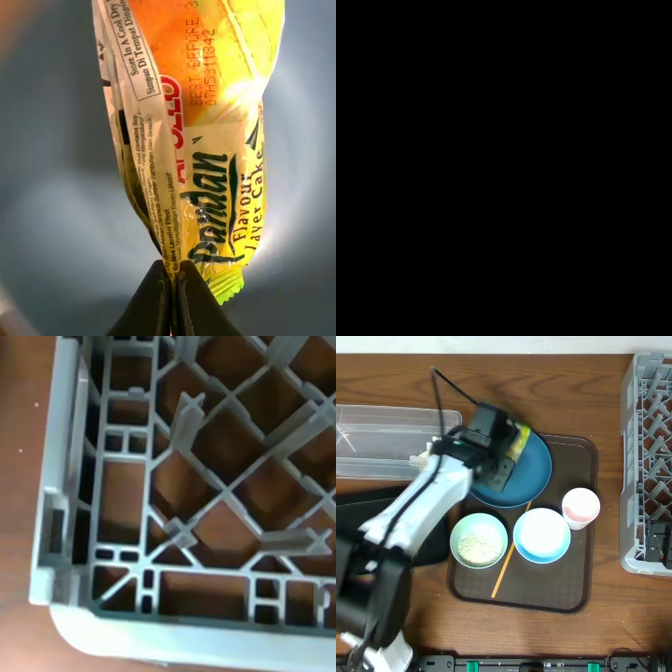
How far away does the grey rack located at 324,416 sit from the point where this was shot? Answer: roughly 28.5 cm
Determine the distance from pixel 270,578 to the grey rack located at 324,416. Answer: roughly 9.1 cm
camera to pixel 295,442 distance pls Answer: roughly 29.7 cm
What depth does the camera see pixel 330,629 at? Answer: roughly 29.6 cm
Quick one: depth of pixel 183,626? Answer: roughly 26.2 cm
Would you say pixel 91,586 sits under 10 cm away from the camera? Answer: no
